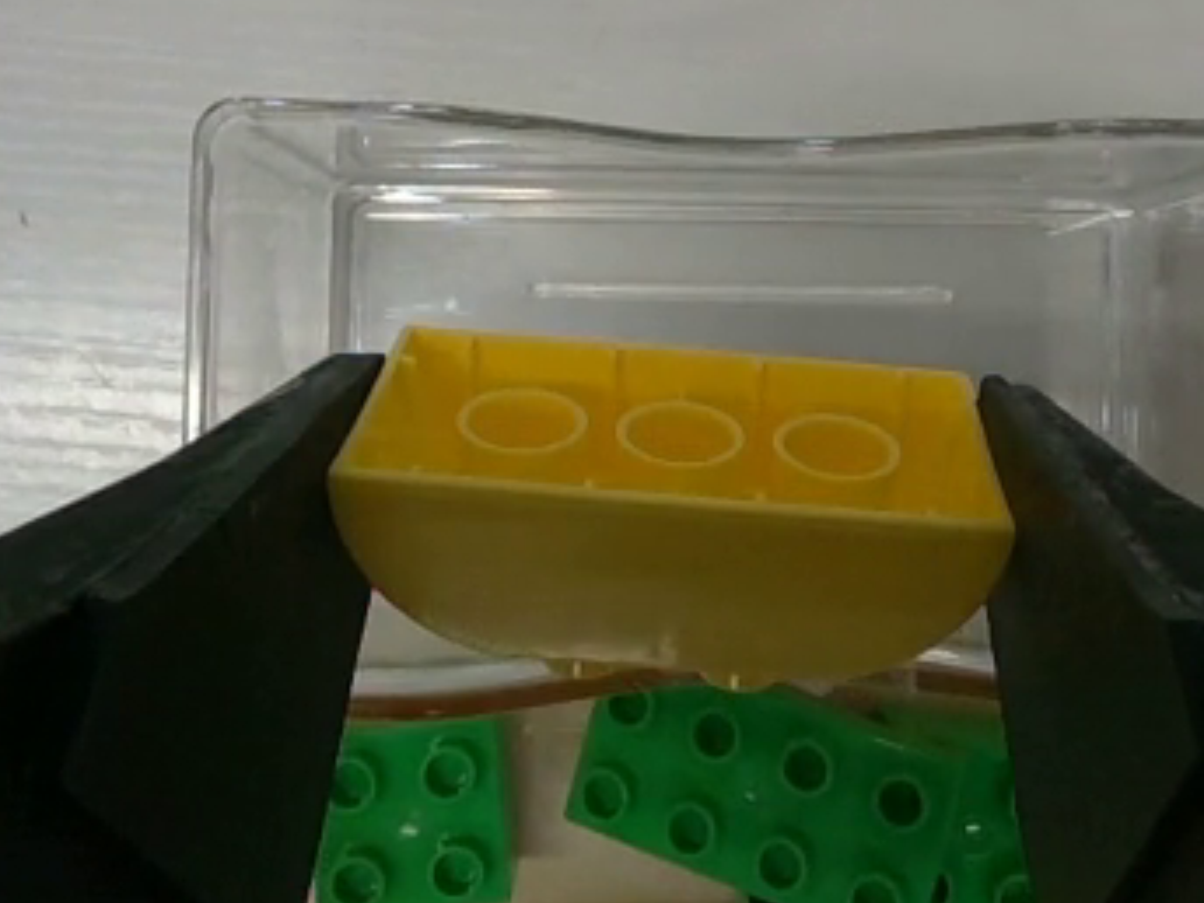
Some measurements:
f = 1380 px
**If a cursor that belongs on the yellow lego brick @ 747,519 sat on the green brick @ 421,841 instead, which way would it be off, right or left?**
left

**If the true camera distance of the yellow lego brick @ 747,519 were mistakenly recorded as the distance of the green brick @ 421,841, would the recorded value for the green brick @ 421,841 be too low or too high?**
too low

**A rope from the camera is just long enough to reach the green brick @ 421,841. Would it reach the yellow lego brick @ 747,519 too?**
yes

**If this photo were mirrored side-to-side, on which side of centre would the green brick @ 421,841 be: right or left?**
right

